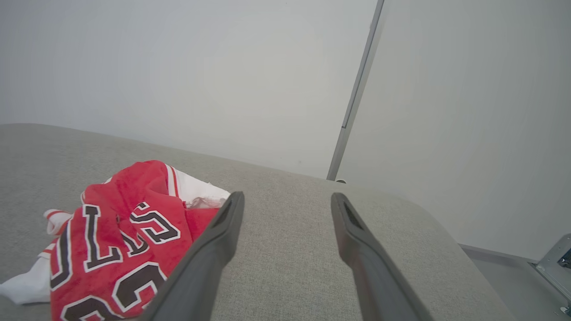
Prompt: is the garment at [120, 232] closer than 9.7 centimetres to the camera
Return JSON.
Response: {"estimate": false}

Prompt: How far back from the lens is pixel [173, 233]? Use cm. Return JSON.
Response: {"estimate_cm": 20.8}

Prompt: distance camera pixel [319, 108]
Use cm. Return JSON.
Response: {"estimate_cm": 65.9}

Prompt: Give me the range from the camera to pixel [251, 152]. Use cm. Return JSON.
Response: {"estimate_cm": 74.2}

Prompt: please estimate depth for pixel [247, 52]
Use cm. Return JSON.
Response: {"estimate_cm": 61.3}

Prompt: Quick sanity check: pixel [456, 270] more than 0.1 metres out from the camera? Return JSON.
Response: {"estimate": true}

